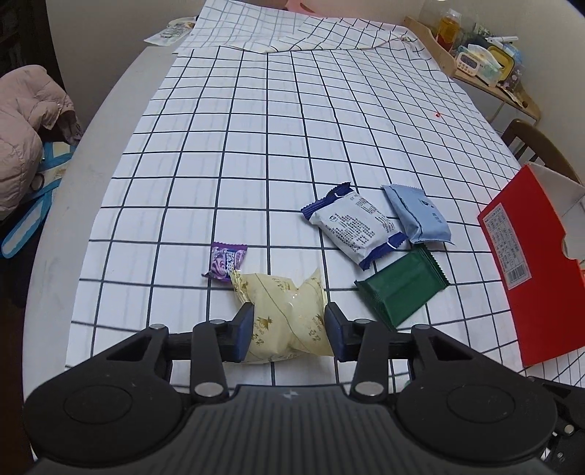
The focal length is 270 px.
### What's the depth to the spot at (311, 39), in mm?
514 millimeters

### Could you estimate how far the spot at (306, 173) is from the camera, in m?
0.286 meters

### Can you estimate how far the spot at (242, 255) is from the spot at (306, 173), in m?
0.120 meters

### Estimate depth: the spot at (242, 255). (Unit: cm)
22.3 centimeters

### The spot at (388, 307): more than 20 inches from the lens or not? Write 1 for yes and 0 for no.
0

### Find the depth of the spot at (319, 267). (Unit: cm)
23.3 centimeters

